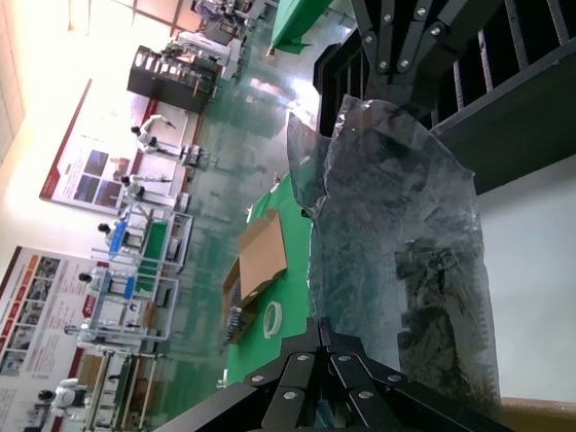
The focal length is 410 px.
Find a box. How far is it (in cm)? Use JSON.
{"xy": [260, 262], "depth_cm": 120.4}
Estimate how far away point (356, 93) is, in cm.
69.6
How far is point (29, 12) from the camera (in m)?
6.332
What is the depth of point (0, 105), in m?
6.193
